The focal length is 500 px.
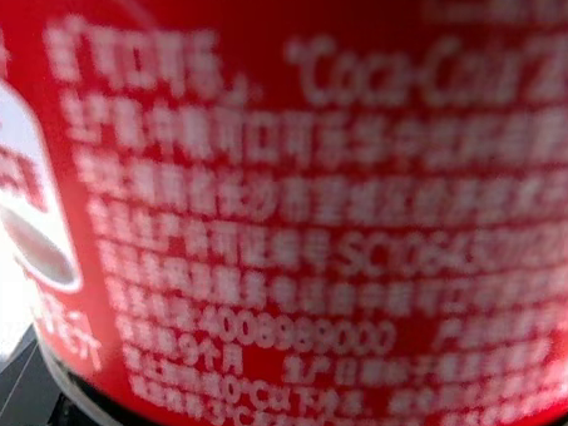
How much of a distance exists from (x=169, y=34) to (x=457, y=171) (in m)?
0.025

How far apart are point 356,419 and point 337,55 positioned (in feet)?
0.121

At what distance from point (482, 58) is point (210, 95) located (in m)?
0.020

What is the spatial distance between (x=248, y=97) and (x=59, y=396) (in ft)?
0.149

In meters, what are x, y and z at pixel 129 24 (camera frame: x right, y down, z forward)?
(-0.012, -0.015, 0.038)

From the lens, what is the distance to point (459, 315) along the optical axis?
0.047m

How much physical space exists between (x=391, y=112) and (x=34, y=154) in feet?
0.108

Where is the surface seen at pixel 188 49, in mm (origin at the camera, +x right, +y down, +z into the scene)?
(-7, -12, 37)

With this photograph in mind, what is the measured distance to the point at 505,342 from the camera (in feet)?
0.163

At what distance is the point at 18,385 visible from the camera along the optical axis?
0.196 feet

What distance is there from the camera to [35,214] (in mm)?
49

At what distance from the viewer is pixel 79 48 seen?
0.130 ft

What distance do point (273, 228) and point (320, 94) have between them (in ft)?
0.039

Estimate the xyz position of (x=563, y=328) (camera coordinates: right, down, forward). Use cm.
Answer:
(2.8, 1.2, 5.1)

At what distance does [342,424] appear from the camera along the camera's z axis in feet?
0.171

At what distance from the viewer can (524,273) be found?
0.046 metres

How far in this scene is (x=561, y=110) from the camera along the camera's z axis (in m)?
0.041

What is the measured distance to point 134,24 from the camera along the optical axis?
38 mm
